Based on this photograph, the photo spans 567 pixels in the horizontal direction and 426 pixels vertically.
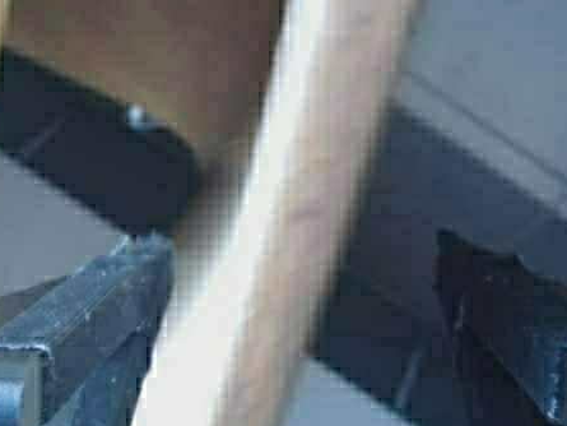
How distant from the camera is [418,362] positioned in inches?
48.05

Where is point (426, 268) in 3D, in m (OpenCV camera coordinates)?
(0.190, 0.074, 1.101)

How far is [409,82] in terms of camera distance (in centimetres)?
93.7

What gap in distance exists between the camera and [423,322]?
1168 millimetres

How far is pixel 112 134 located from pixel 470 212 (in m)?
0.471

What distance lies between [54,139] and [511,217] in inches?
22.95

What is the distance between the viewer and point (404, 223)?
106.9 cm

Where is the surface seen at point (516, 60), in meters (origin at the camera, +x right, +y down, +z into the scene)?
(0.249, -0.164, 0.877)

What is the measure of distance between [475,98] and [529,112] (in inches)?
2.40

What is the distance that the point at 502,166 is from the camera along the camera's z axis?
37.90 inches

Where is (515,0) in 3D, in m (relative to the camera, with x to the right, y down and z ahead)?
(0.237, -0.218, 0.838)

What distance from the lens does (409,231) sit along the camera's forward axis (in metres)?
1.074

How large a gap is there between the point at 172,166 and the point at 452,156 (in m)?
0.374

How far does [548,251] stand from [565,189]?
98mm

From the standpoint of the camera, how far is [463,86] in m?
0.917

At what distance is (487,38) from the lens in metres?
0.874

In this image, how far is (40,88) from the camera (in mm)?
1036
